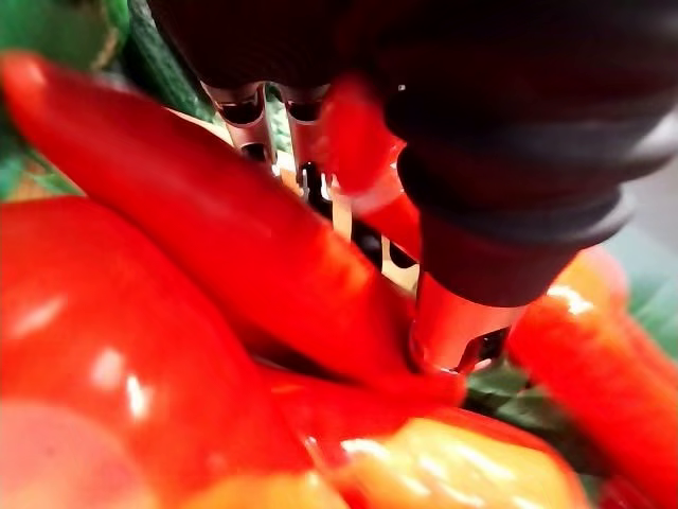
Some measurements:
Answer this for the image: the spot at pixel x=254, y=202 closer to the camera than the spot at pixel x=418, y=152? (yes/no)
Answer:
no
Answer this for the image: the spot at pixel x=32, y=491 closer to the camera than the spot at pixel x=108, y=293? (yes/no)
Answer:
yes
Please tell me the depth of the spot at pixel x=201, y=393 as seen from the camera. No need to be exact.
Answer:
around 95 mm
